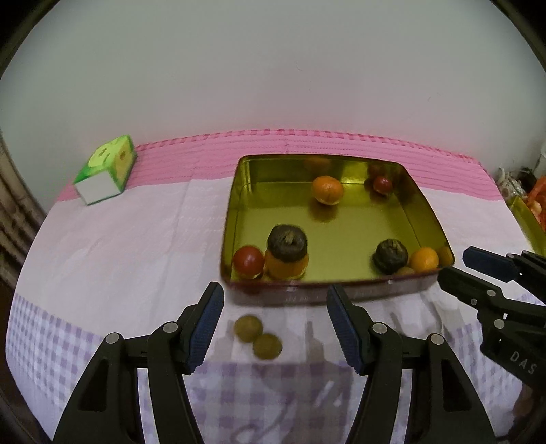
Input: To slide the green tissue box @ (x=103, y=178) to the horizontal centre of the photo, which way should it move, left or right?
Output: Right.
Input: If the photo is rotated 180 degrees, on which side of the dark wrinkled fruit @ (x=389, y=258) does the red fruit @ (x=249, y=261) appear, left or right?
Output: Right.
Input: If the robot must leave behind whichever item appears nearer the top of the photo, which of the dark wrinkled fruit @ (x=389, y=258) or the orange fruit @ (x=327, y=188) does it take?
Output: The dark wrinkled fruit.
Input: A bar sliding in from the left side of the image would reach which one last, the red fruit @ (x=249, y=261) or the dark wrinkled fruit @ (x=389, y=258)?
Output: The dark wrinkled fruit.
